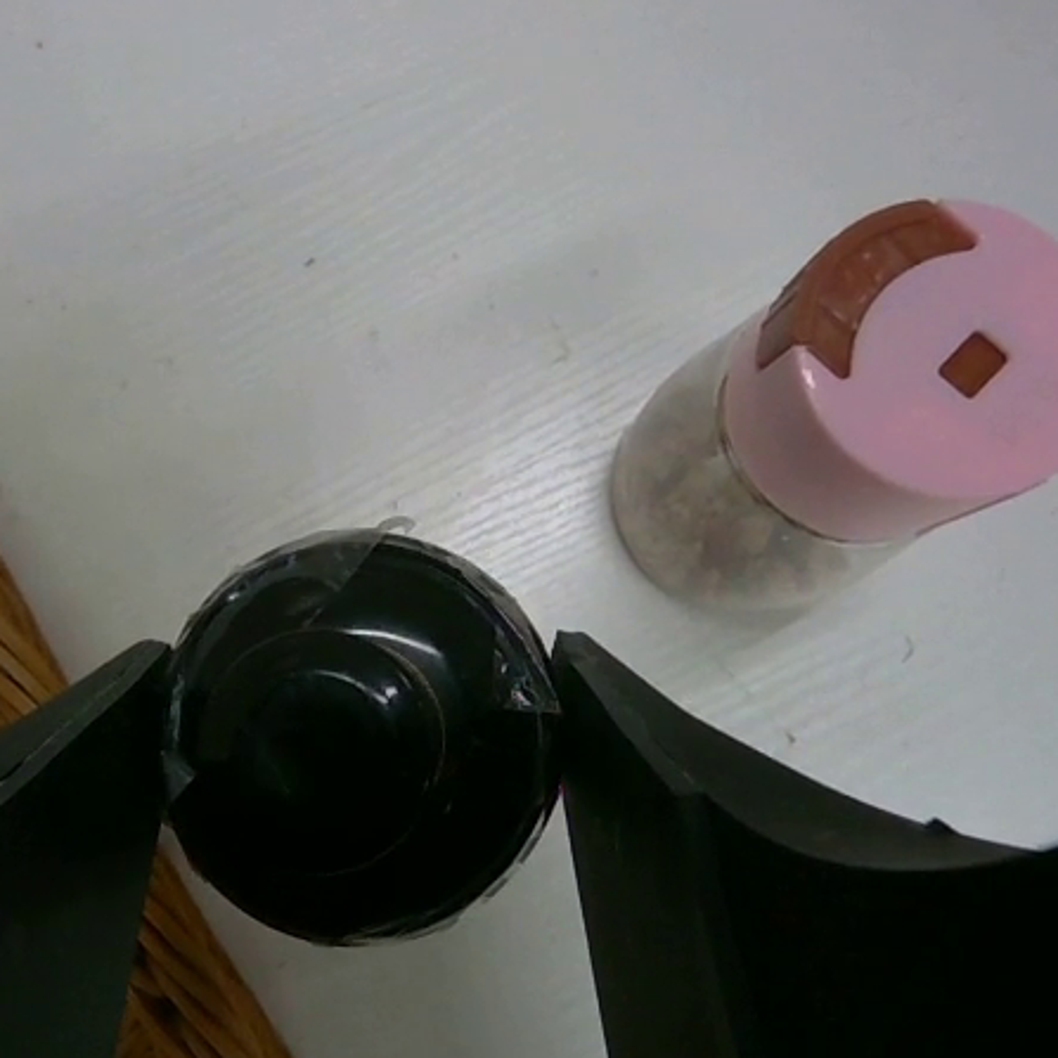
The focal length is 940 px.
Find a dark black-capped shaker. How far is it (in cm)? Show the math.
Position in the image: (363, 744)
Edge pixels: (363, 529), (363, 943)
Size in the image = 943 - 529 = 414 px
Physical size: about 5.4 cm
Distance = focal length * physical size / size in the image = 940 * 5.4 / 414 = 12.3 cm
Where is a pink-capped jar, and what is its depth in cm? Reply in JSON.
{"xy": [876, 413], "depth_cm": 13.4}
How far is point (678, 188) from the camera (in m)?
0.255
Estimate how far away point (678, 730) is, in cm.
10.0
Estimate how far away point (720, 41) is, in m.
0.262
